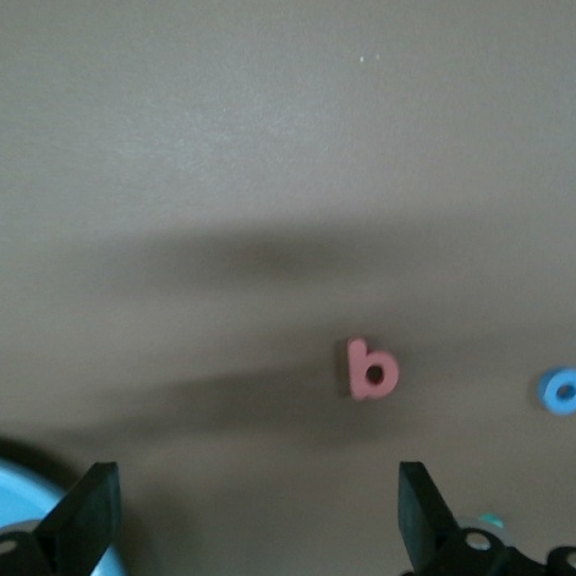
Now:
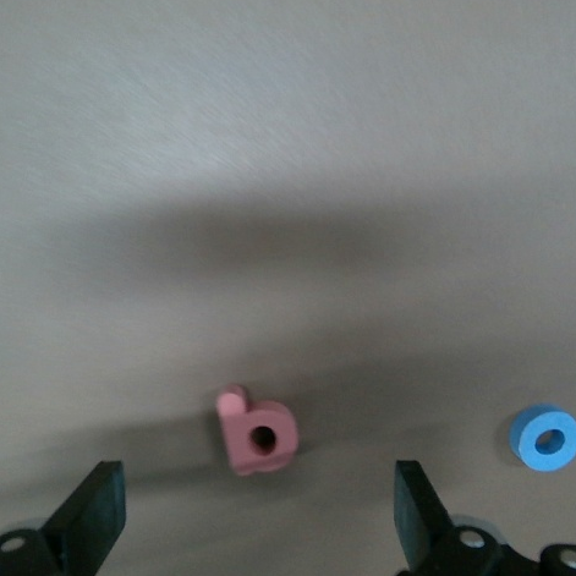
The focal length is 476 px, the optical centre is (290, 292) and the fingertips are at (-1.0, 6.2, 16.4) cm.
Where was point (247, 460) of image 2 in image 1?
[362, 389]
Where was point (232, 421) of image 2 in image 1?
[357, 360]
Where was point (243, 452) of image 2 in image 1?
[360, 383]
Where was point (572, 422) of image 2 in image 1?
out of view
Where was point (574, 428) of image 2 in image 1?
out of view
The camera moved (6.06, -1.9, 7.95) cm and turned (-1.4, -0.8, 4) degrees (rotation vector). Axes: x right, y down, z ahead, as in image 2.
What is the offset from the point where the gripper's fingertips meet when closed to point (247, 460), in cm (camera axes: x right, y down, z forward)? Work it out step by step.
Same point in image 1: (362, 389)
Lens distortion: small
With the camera's turn undone = (362, 389) rotated by (1.4, 0.8, -4) degrees = (375, 372)
Disparity in x = 375 - 247 = 128 px
Pixels from centre = 375 - 290 = 85 px
Depth = (focal length * move right - pixels from centre * move ahead) / disparity = (476 * 6.06 - 85 * 7.95) / 128 = (2884.56 - 675.75) / 128 = 2208.81 / 128 = 17.3 cm
Right of the camera = (x - centre x) * depth / focal length = (247 - 290) * 17.3 / 476 = -1.6 cm
Down from the camera = (y - centre y) * depth / focal length = (460 - 292) * 17.3 / 476 = 6.1 cm
Offset = (right, down, depth) - fingertips = (-1.6, 6.1, 17.3) - (-1.0, 6.2, 16.4) = (-0.6, -0.1, 0.9) cm
Between the fingers? maybe
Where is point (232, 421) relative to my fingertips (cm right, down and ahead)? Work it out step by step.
Same point in image 1: (357, 360)
Lens distortion: small
With the camera's turn undone = (357, 360) rotated by (1.4, 0.8, -4) degrees = (368, 343)
Disparity in x = 368 - 232 = 136 px
Pixels from centre = 368 - 290 = 78 px
Depth = (focal length * move right - pixels from centre * move ahead) / disparity = (476 * 6.06 - 78 * 7.95) / 136 = (2884.56 - 620.1) / 136 = 2264.46 / 136 = 16.7 cm
Right of the camera = (x - centre x) * depth / focal length = (232 - 290) * 16.7 / 476 = -2.0 cm
Down from the camera = (y - centre y) * depth / focal length = (421 - 292) * 16.7 / 476 = 4.5 cm
Offset = (right, down, depth) - fingertips = (-2.0, 4.5, 16.7) - (-1.0, 6.2, 16.4) = (-1.0, -1.7, 0.3) cm
Between the fingers? maybe
